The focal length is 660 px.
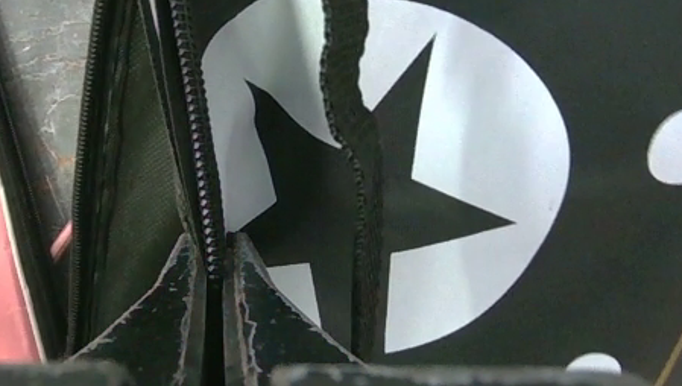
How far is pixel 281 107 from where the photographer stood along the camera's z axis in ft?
0.556

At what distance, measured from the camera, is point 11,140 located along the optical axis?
1.005 feet

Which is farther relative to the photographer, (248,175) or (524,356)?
(524,356)

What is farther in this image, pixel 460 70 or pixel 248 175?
pixel 460 70

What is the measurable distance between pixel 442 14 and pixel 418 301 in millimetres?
89

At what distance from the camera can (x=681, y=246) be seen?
23.1 cm

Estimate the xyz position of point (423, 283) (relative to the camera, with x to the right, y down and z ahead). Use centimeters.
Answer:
(2.5, 2.8, 21.5)

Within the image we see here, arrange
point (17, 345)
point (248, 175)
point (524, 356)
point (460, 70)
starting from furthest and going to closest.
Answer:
point (17, 345) > point (524, 356) > point (460, 70) > point (248, 175)

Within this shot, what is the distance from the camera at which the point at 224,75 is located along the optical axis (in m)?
0.154

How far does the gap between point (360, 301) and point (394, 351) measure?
3.2cm

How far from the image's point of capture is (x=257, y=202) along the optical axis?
168 millimetres

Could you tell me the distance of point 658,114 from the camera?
0.222 m

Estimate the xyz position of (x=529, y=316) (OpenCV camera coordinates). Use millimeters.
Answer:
(60, 40, 228)

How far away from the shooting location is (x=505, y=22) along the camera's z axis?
0.678 feet

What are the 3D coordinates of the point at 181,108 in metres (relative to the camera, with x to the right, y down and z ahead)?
(-0.029, -0.015, 0.116)

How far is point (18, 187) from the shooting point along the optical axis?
30.2cm

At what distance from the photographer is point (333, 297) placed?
18.9 cm

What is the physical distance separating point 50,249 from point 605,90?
24.5 cm

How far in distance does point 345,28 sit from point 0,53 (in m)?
0.225

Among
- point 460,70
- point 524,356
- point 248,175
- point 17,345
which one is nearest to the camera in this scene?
point 248,175

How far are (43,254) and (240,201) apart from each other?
188 millimetres

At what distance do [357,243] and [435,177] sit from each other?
3.7 cm

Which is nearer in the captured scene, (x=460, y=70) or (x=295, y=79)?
(x=295, y=79)
